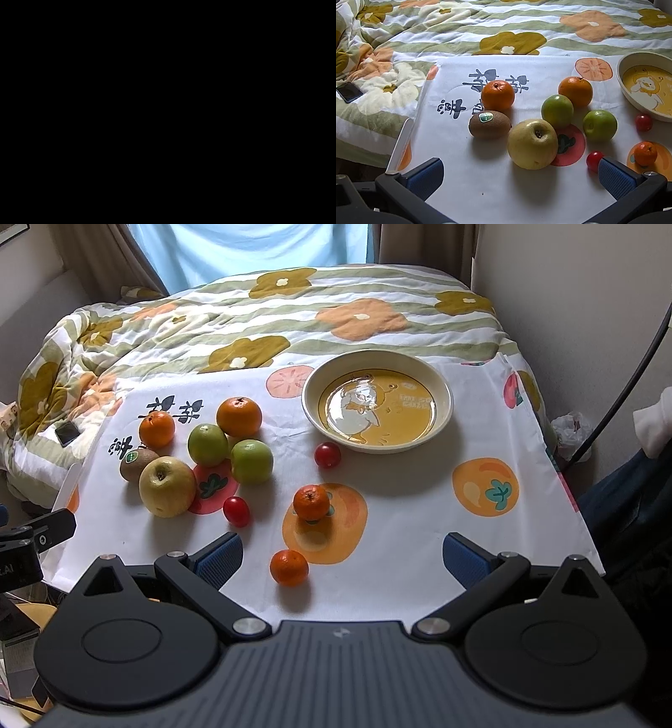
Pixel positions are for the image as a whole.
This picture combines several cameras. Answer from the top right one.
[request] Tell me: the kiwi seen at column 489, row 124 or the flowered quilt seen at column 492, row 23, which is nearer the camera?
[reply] The kiwi
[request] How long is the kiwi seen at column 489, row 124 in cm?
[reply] About 6.6 cm
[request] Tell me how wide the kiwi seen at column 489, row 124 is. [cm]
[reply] About 4.3 cm
